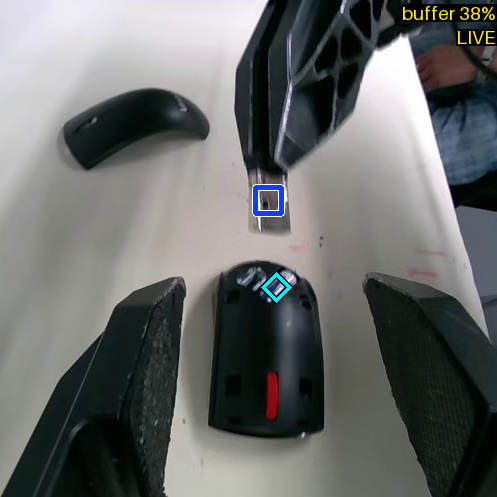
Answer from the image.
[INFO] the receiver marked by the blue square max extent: 1.4cm.
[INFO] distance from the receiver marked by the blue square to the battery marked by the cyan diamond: 13.8cm.
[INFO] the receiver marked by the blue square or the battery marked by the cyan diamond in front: The receiver.
